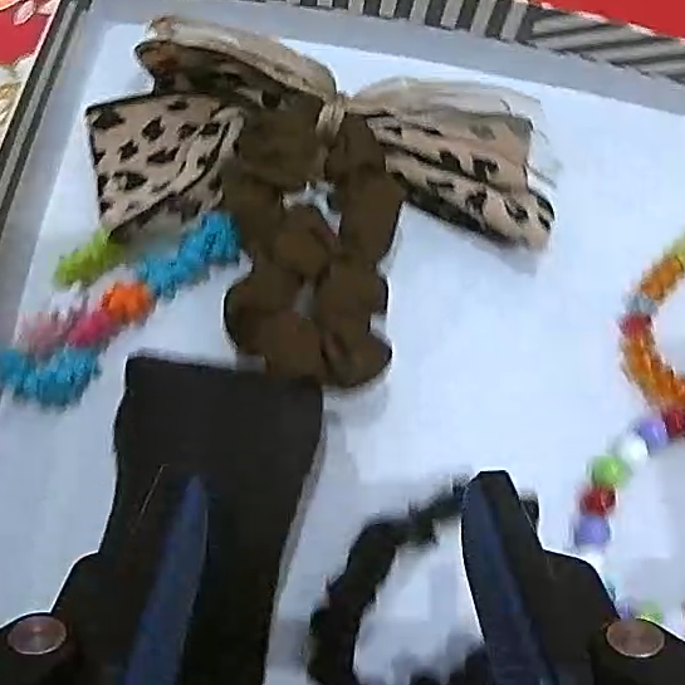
### If your gaze crosses the photo side to side and lands on the black scrunchie at (336, 625) later than the leopard bow, which edge is it heading toward, left or right?
Left

### Panning which way, right or left, would bring the leopard bow through the centre of the view before it exits?
Right

